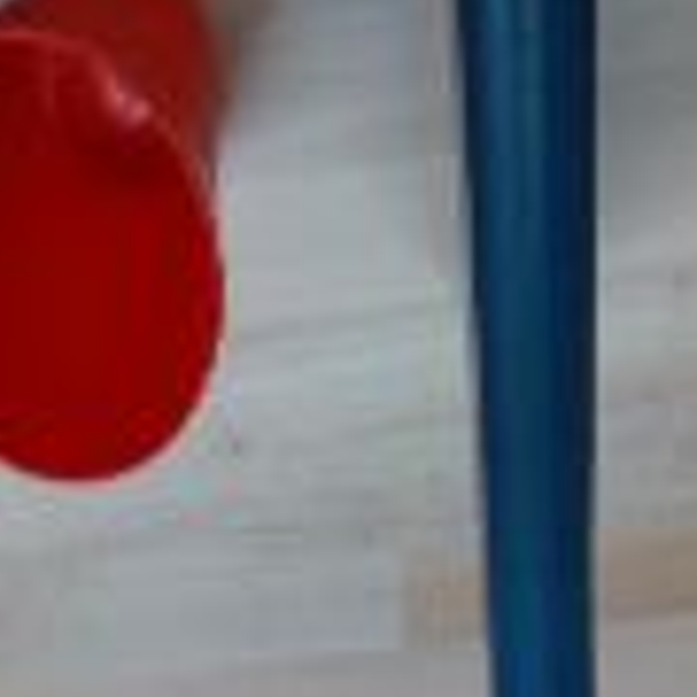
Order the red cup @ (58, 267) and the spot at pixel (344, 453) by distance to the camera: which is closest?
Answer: The red cup @ (58, 267) is nearer.
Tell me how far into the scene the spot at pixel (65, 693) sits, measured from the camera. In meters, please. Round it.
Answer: 0.37 meters.
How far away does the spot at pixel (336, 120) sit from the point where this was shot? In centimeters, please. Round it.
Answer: Roughly 28 centimeters from the viewpoint.
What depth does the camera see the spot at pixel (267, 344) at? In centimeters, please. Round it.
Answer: I'd estimate 31 centimeters.
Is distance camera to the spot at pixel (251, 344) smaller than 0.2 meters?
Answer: no
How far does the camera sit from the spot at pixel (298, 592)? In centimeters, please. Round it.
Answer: That's 35 centimeters.
